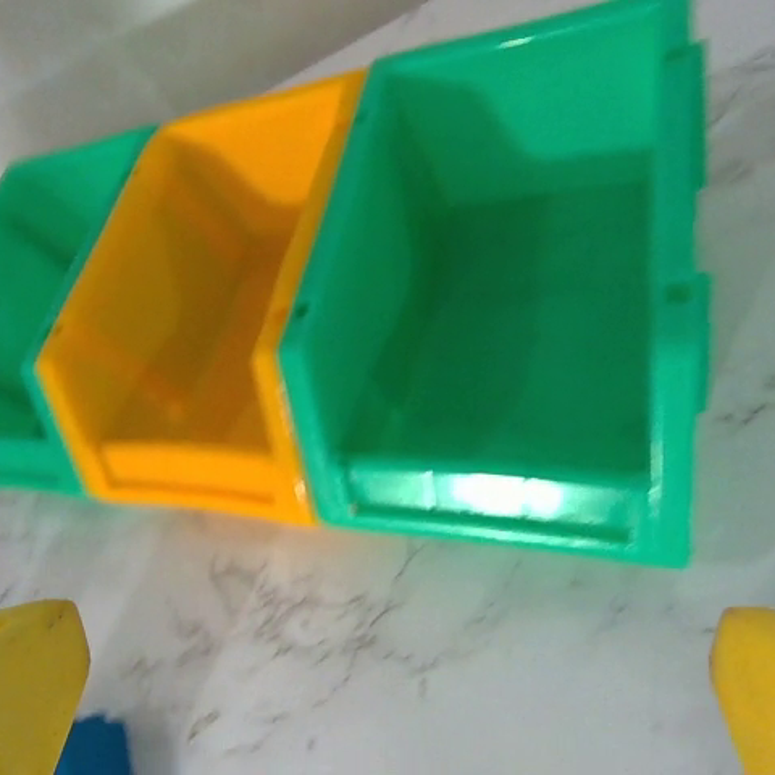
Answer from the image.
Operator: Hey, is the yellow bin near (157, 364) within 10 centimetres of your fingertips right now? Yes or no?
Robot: no
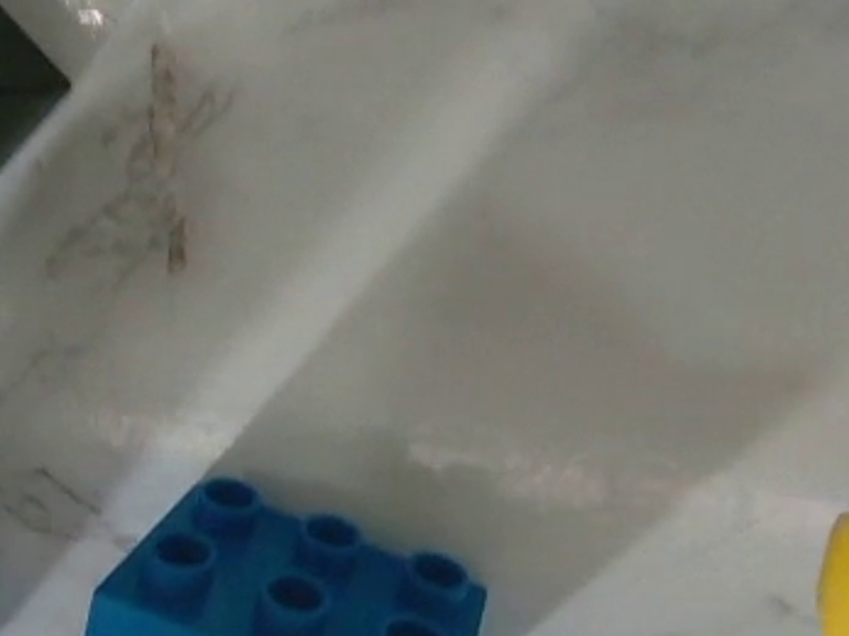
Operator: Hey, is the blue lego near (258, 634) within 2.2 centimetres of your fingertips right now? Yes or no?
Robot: no
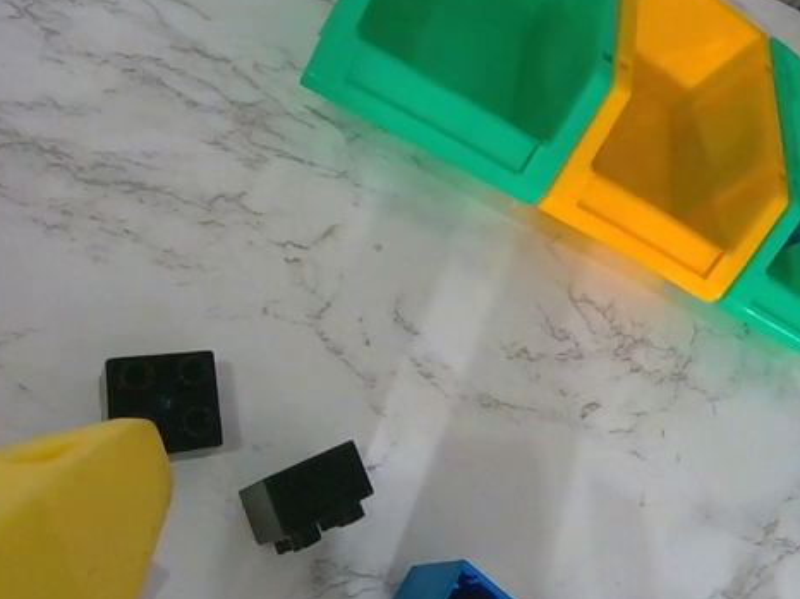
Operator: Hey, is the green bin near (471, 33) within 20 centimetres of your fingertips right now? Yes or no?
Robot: no
